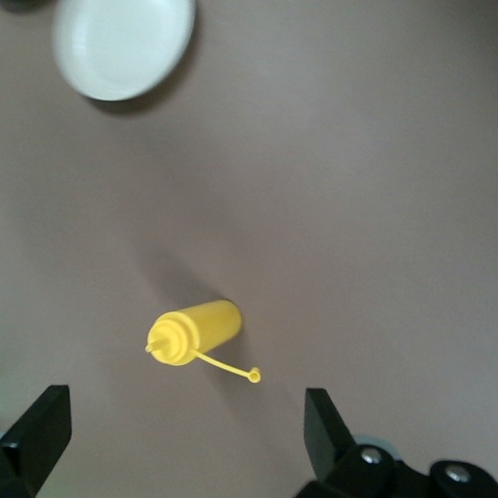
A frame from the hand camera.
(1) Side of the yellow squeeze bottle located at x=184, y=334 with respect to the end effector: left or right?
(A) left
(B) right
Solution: A
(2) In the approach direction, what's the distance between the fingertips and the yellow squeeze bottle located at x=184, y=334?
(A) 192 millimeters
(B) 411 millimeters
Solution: A
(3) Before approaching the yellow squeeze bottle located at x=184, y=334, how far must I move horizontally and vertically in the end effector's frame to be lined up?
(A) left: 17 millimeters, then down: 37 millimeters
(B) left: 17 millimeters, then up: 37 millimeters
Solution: A
